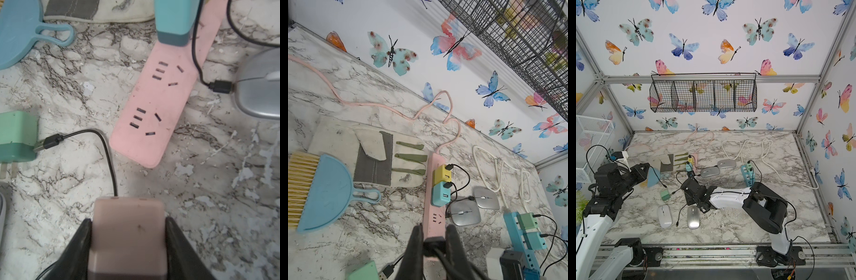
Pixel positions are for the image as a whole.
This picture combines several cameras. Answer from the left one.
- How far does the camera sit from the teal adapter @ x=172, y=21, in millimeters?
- About 114 millimeters
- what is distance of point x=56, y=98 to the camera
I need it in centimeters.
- About 17.0 centimeters
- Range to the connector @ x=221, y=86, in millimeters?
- About 148 millimeters
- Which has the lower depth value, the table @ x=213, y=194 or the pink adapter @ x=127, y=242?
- The pink adapter
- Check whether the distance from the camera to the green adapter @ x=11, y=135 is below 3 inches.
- No
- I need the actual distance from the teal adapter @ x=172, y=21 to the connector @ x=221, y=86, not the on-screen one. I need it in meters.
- About 0.069 meters
